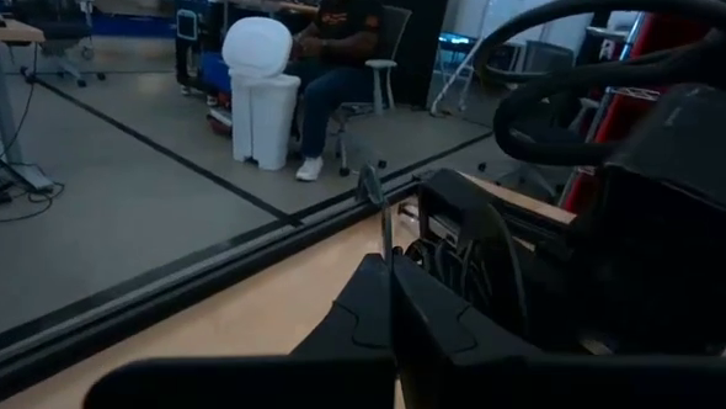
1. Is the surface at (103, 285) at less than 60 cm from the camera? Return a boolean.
false
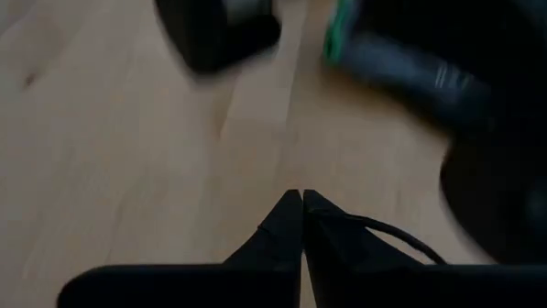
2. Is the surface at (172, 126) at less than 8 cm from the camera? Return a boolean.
false
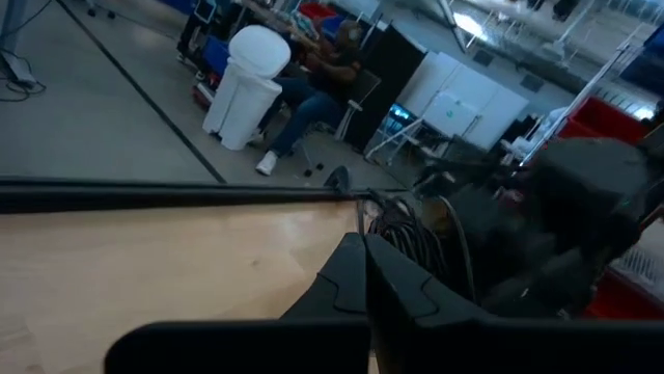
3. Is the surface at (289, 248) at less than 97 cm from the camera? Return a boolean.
true
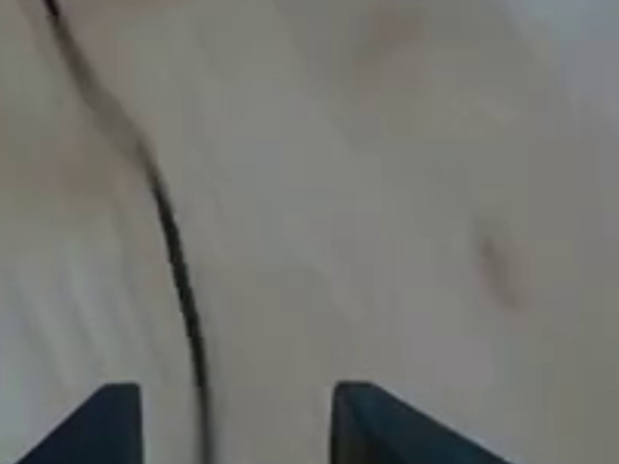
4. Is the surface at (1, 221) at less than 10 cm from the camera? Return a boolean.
false
